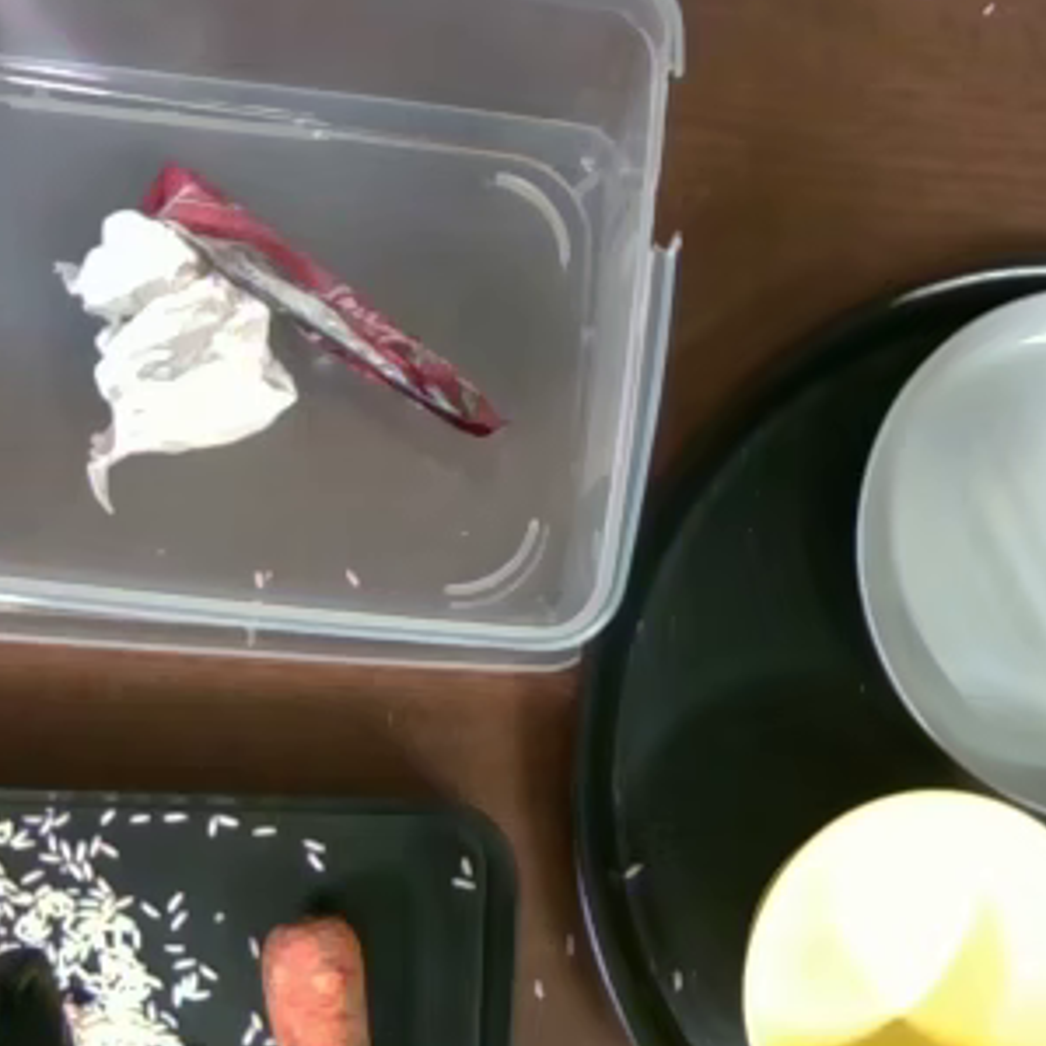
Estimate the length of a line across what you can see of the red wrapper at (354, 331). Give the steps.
Real size ≈ 13.0 cm
Edge pixels: (156, 184), (490, 432)
Apparent size = √((490 − 156)² + (432 − 184)²) = 416 px
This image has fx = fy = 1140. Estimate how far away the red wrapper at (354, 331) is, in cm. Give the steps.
Distance from the camera = focal length × real size / apparent size = 1140 × 13.0 / 416 = 35.6 cm
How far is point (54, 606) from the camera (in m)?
0.36
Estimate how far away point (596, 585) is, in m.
0.32
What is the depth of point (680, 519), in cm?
38.9
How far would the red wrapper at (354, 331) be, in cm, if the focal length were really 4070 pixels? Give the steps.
Distance from the camera = focal length × real size / apparent size = 4070 × 13.0 / 416 = 127.2 cm
